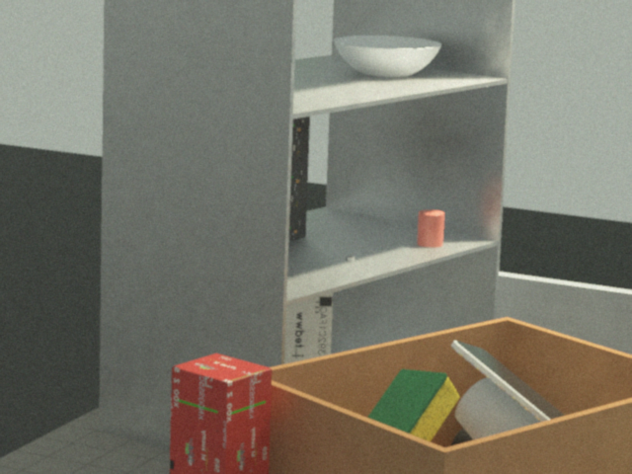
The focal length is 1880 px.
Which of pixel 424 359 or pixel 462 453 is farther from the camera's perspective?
pixel 424 359

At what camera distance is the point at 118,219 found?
221.7cm

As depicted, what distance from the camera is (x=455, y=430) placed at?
218.7cm

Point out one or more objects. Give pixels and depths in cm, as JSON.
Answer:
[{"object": "cylinder", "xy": [431, 228], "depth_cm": 235.6}, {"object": "bowl", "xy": [386, 57], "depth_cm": 230.7}]

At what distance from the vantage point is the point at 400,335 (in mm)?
2534

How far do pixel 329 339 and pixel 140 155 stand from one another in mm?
341

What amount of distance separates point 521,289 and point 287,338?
1.248ft

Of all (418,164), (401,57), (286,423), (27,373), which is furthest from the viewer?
(27,373)

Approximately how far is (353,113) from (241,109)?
1.555ft

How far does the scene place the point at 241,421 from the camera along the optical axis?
73.44 inches

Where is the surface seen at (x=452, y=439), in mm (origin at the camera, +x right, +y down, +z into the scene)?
(159, 236, 2187)

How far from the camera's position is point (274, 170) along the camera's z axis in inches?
80.93

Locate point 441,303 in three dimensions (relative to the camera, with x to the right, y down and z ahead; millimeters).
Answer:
(166, 88, 2483)

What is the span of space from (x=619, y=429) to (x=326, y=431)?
301 millimetres

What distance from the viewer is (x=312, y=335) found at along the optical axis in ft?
7.589

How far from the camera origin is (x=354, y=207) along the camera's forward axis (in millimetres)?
2550

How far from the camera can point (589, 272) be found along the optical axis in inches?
228.57
